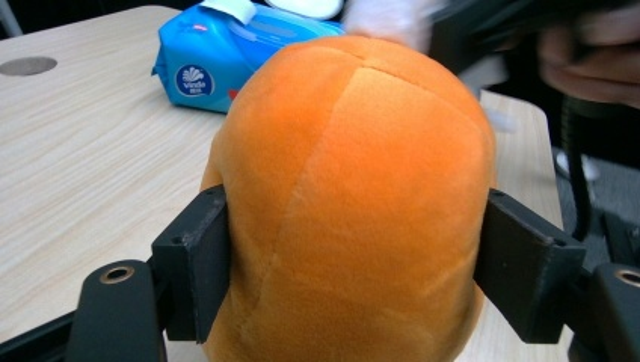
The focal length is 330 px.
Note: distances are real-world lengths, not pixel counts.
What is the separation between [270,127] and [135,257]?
161 mm

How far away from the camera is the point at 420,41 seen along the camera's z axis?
10.6cm

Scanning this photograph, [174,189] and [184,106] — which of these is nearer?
[174,189]

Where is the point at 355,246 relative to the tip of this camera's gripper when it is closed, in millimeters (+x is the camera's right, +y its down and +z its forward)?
(-3, 5, -50)

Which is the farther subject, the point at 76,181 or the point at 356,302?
the point at 76,181

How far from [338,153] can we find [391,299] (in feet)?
0.100

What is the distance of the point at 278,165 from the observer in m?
0.067

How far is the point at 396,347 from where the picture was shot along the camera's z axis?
6.7cm

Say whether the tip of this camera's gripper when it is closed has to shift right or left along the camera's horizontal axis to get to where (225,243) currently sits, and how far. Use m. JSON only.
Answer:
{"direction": "left", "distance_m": 0.032}

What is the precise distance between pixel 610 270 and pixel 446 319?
0.032 m

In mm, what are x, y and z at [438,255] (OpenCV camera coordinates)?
(24, 15, 66)

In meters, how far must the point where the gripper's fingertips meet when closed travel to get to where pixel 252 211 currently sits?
0.049

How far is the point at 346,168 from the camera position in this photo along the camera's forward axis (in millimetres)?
64

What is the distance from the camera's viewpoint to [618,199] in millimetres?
1300

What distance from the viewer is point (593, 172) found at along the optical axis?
4.640ft

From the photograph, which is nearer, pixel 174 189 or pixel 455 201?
pixel 455 201

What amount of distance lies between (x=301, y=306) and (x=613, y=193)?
1746mm

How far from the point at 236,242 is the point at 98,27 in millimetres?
502

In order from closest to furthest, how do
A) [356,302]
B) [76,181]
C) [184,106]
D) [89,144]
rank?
[356,302], [76,181], [89,144], [184,106]

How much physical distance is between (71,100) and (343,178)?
0.341 meters

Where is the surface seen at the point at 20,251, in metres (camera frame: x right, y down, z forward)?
(-0.168, 0.039, 0.182)

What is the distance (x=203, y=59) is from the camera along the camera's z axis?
0.269 meters

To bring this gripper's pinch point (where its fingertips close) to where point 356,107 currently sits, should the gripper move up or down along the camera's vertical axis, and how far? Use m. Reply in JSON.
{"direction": "up", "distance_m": 0.022}

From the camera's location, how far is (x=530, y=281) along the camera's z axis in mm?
69

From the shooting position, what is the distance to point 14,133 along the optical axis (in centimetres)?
25.7

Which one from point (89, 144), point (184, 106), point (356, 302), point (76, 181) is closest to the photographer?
point (356, 302)

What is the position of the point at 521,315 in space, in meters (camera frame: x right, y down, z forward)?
(0.044, 0.030, 0.072)
